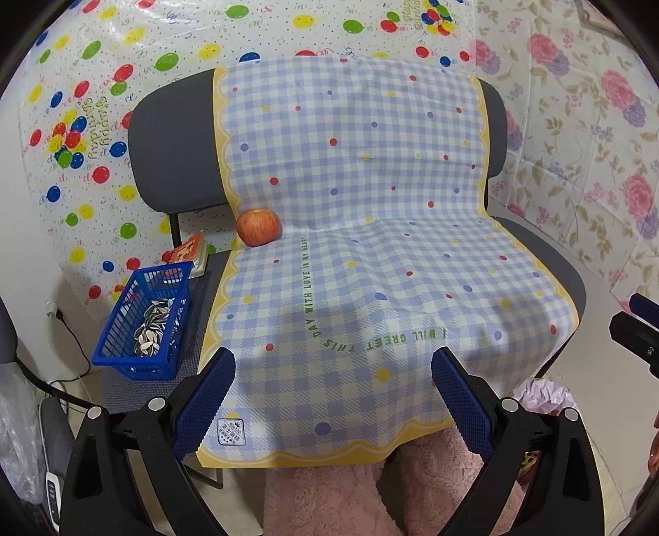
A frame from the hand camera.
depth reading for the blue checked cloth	37.2 cm
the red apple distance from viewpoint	42.8 cm
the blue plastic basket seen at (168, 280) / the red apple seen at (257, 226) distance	18.2 cm
